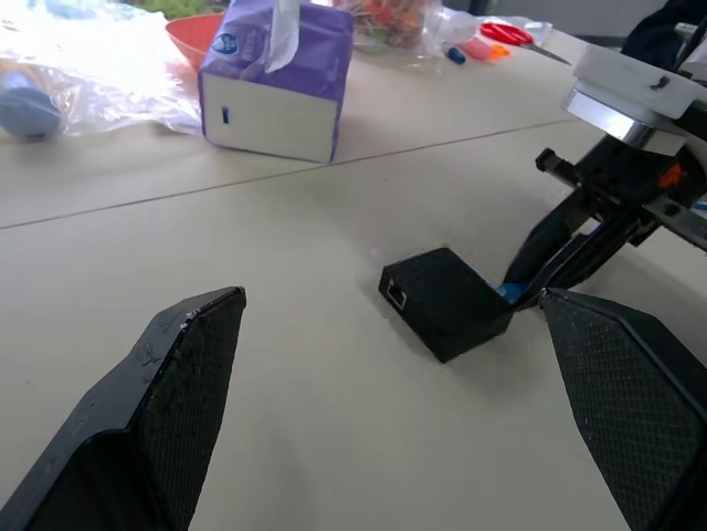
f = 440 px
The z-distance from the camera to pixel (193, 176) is 26.4cm.
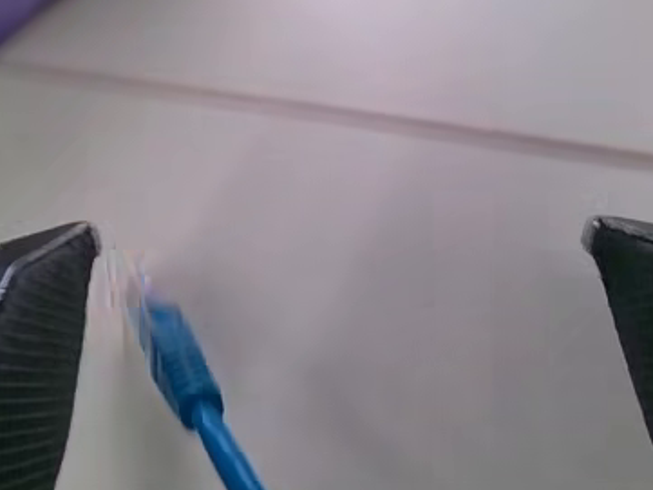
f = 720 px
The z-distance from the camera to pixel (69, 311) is 8.7cm.
